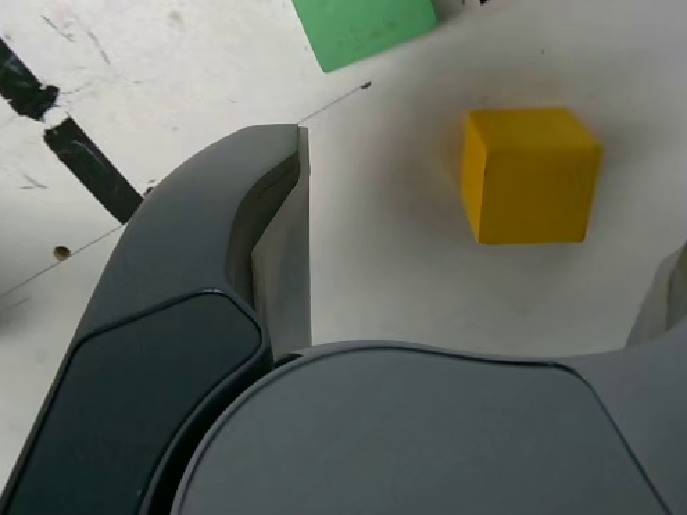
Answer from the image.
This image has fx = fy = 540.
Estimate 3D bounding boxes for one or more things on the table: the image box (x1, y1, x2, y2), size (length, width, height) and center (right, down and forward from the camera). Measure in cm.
yellow cube: [462, 108, 602, 244]; [4.1, 4.0, 4.2]; [6.9, -3.5, 21.9] cm

